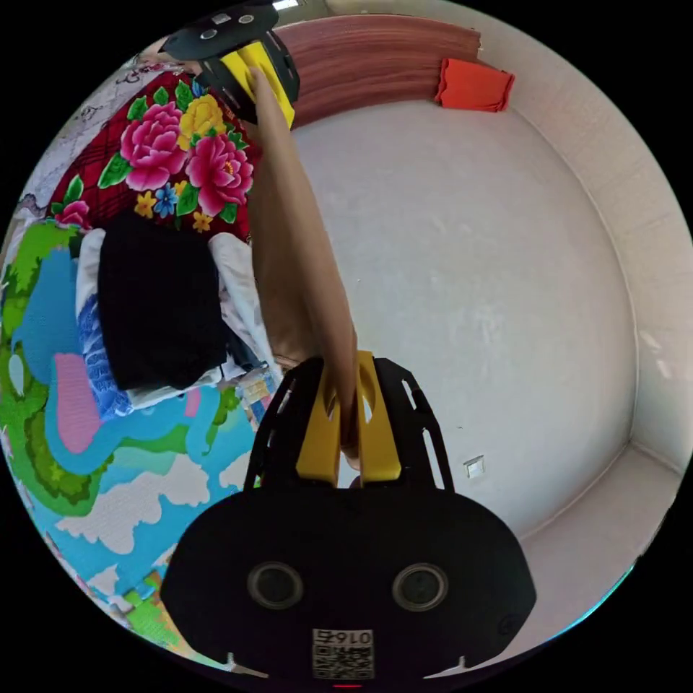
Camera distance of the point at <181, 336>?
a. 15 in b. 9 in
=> a
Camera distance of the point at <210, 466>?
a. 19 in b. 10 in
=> a
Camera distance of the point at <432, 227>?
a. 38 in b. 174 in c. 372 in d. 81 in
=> a
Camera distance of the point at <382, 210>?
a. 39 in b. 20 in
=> a
